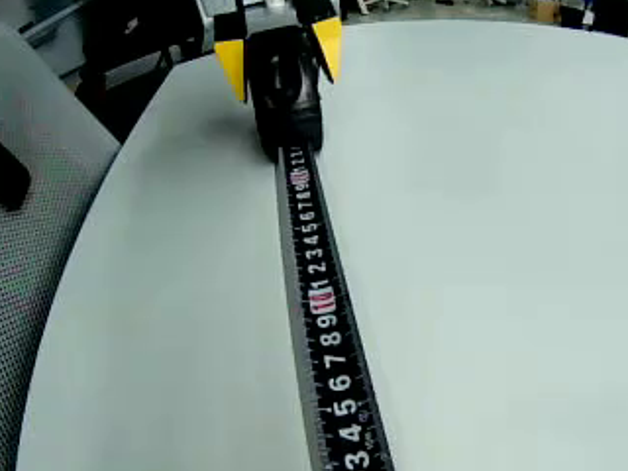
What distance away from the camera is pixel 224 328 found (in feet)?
0.616

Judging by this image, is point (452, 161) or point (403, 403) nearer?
point (403, 403)

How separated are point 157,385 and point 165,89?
444 mm

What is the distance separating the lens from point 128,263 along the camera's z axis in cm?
23.8

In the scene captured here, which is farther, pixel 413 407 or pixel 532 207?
pixel 532 207

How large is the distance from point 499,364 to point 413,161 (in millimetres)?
156

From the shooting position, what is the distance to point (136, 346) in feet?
0.620

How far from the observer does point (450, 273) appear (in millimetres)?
191

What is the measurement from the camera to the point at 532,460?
118 millimetres

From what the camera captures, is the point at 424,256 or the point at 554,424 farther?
the point at 424,256

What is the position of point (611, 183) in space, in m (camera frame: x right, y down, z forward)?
(0.201, -0.048, 0.235)

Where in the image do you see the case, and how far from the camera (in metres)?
[287,75], 0.259 metres

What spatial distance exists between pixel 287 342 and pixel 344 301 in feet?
0.100

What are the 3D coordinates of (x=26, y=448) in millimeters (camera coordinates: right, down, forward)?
(-151, 94, 153)

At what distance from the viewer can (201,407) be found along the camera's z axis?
0.158 meters

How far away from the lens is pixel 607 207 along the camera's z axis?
0.217 metres

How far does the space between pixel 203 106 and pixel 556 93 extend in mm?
356

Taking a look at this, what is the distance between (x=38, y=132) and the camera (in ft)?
0.970
